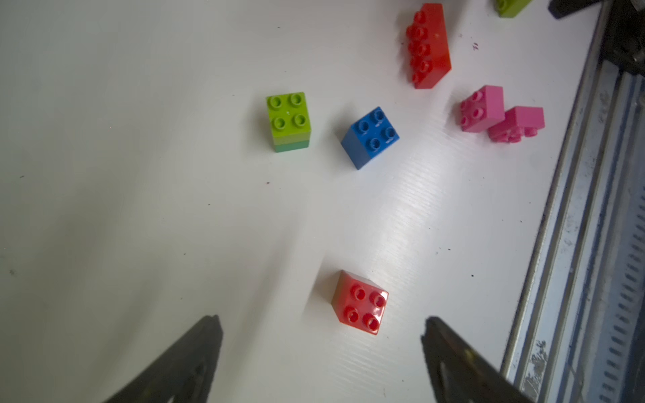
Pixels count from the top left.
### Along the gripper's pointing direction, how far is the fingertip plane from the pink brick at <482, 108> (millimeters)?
169

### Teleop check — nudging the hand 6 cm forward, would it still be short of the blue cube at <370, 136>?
Yes

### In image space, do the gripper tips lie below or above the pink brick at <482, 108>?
Below

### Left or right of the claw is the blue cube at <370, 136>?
right

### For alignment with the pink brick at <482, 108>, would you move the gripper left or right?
right

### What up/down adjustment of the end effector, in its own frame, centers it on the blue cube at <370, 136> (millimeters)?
up: 48

